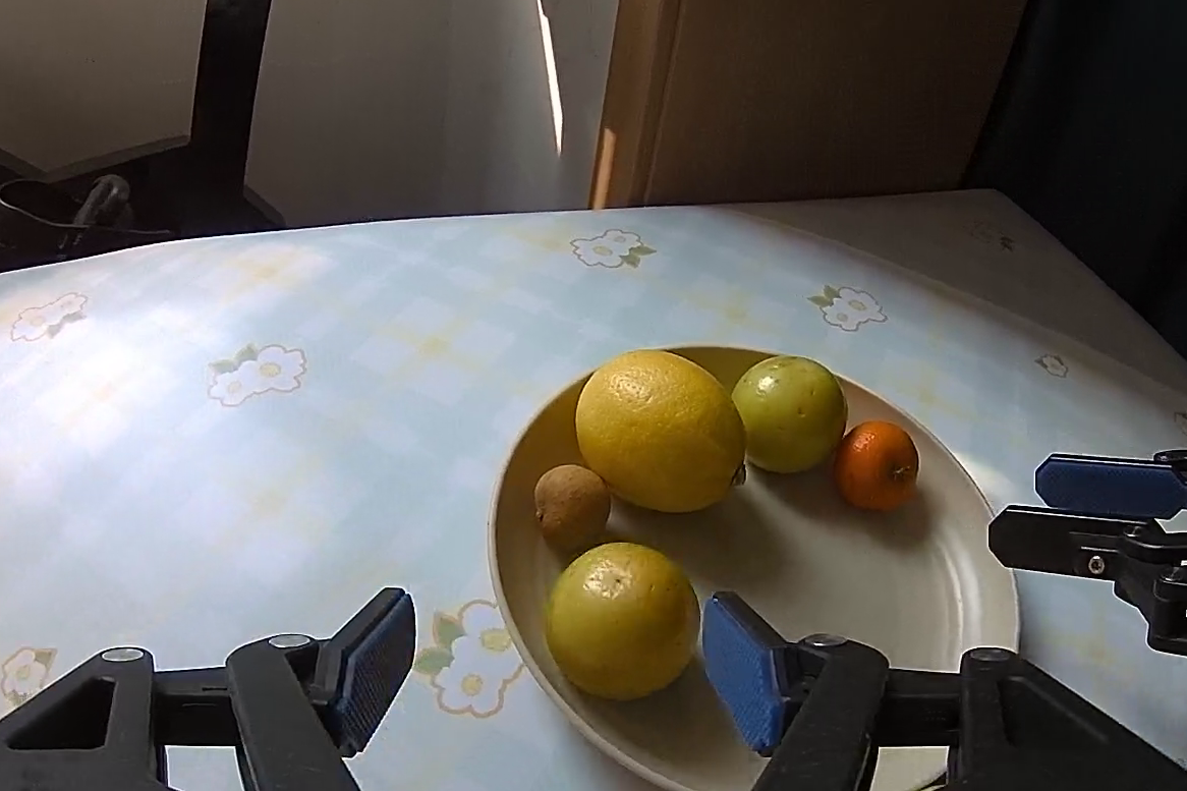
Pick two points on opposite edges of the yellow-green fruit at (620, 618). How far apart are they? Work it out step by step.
True span ≈ 4.7 cm
Edges: (620, 542), (620, 701)
Apparent span = 701 - 542 = 159 px
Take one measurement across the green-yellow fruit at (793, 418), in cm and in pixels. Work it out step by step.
True span ≈ 4.6 cm
Edges: (777, 355), (807, 471)
Apparent span = sqrt((807 - 777)^2 + (471 - 355)^2) = 120 px
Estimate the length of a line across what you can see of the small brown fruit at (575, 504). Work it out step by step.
True span ≈ 2.6 cm
Edges: (539, 526), (606, 487)
Apparent span = sqrt((606 - 539)^2 + (526 - 487)^2) = 78 px
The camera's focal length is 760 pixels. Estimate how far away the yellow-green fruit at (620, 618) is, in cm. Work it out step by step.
Distance = focal length * true span / apparent span = 760 * 4.7 / 159 = 22.5 cm
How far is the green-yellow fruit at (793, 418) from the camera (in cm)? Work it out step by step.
Distance = focal length * true span / apparent span = 760 * 4.6 / 120 = 29.1 cm
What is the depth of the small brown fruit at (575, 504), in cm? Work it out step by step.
Distance = focal length * true span / apparent span = 760 * 2.6 / 78 = 25.3 cm
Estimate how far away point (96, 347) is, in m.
0.32
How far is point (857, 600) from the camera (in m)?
0.26
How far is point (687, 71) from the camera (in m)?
0.42
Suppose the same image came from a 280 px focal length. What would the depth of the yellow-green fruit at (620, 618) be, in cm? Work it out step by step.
Distance = focal length * true span / apparent span = 280 * 4.7 / 159 = 8.3 cm
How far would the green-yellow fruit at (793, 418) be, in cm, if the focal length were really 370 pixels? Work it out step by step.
Distance = focal length * true span / apparent span = 370 * 4.6 / 120 = 14.2 cm
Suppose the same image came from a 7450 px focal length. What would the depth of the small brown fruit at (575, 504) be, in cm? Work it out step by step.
Distance = focal length * true span / apparent span = 7450 * 2.6 / 78 = 248.3 cm
